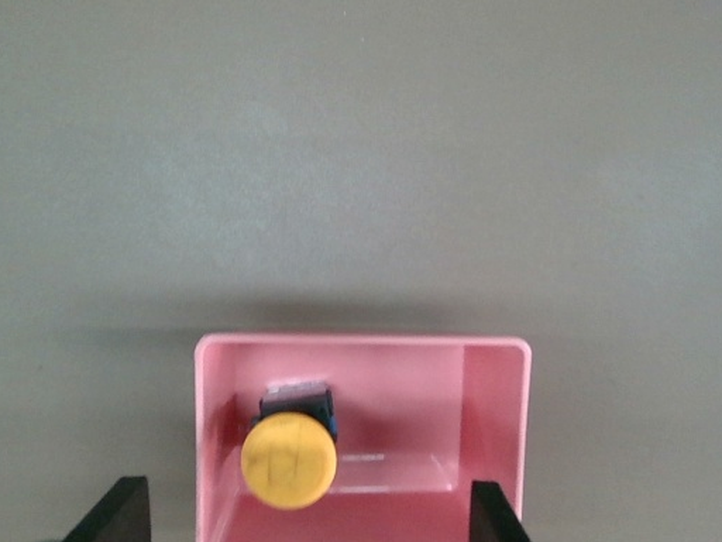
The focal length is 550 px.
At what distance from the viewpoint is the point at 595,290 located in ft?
1.032

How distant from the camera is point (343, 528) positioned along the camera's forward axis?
0.271 meters

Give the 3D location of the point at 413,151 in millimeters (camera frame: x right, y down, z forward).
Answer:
(29, -64, 300)

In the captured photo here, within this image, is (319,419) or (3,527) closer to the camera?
(319,419)

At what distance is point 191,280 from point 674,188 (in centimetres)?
27.8

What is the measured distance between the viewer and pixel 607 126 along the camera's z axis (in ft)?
1.025

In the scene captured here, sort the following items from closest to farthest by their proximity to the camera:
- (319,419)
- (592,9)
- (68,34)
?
(319,419) → (68,34) → (592,9)

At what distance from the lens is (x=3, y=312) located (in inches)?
10.90

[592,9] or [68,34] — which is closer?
[68,34]

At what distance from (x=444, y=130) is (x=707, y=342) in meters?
0.200

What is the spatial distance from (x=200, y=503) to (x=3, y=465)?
133mm

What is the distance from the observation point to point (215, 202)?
28.8 centimetres

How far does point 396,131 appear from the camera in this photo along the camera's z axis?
299mm

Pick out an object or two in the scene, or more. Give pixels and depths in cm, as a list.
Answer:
- pink tray (494, 436): 26.4 cm

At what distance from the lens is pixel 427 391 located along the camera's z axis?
303 millimetres

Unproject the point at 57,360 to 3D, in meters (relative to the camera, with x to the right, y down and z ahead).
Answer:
(-0.160, 0.047, 0.281)

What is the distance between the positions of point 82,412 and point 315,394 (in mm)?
126

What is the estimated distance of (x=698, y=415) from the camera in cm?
32.4
